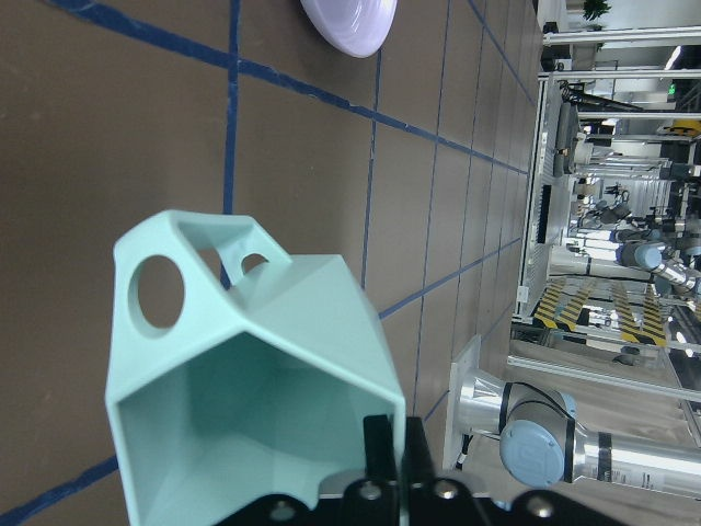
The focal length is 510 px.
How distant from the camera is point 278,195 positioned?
40.5cm

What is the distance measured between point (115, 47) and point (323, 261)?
0.155 metres

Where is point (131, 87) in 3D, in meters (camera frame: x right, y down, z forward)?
(-0.117, -0.094, 0.267)

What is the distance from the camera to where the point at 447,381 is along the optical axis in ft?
3.445

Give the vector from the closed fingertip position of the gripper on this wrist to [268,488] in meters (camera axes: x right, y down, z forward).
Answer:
(-0.043, 0.023, 0.023)

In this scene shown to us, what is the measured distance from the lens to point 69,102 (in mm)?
237

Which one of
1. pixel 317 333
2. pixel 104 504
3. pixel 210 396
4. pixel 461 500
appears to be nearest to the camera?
pixel 461 500

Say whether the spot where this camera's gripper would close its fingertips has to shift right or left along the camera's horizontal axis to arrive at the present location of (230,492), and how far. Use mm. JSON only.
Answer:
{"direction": "left", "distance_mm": 56}

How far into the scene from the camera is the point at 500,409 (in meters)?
1.084

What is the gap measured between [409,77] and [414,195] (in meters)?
0.160

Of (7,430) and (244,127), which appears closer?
(7,430)

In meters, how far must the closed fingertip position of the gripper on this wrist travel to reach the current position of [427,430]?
0.832

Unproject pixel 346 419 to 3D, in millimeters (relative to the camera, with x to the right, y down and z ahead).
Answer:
(-3, 63, 208)

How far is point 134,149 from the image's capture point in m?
0.274

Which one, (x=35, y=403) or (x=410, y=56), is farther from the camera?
(x=410, y=56)

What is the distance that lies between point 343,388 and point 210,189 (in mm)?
177

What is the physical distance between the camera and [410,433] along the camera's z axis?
0.472ft

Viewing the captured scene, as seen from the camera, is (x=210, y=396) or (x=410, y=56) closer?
(x=210, y=396)

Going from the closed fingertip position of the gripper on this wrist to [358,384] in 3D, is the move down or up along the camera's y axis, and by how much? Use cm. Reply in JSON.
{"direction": "up", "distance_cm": 2.3}

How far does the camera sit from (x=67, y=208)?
24.4 centimetres

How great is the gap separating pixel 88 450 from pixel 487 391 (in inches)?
37.87

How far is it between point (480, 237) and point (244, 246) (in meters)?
0.993

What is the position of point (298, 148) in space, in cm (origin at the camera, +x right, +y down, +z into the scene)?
(-4.6, -9.7, 42.2)

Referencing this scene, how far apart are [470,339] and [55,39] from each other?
1.110 m

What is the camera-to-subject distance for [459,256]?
1001 millimetres

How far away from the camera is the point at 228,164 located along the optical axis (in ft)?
1.136

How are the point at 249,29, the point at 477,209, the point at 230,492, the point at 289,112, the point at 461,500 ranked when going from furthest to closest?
the point at 477,209 → the point at 289,112 → the point at 249,29 → the point at 230,492 → the point at 461,500
